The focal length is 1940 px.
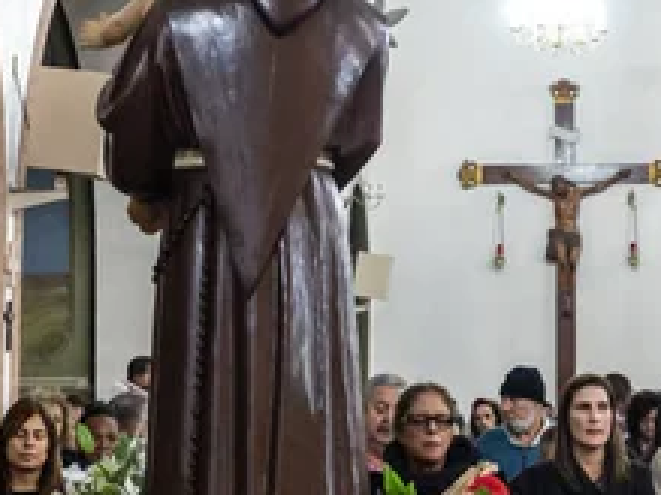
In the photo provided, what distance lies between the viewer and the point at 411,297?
2164 centimetres

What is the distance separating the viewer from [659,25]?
848 inches

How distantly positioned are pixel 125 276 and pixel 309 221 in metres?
10.8

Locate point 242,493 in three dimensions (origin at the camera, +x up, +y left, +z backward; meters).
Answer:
(-0.45, 0.16, -3.56)

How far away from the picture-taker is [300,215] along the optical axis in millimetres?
3653

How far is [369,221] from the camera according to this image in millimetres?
21362

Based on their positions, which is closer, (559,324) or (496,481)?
(496,481)

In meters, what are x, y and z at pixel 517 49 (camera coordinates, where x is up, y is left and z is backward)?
(2.23, -2.11, -21.89)

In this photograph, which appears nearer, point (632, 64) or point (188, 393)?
point (188, 393)

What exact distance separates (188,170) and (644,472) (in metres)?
2.78

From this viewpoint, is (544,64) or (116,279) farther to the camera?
(544,64)

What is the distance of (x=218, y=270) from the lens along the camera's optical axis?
3605mm

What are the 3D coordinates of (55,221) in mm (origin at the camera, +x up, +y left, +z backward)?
(182, 2002, -14395)

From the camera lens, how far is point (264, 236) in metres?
3.59

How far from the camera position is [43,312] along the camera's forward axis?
47.4ft

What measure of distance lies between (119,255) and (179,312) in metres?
10.8

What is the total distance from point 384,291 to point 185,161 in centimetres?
1517

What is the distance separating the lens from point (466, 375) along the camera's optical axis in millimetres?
21416

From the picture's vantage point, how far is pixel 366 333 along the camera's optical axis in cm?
2103

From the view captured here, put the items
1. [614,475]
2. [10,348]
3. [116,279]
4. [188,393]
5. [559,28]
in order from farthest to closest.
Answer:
[559,28], [116,279], [10,348], [614,475], [188,393]

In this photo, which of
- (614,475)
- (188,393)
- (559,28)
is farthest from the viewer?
(559,28)

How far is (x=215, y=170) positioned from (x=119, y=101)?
0.73ft

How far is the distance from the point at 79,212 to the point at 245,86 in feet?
36.1
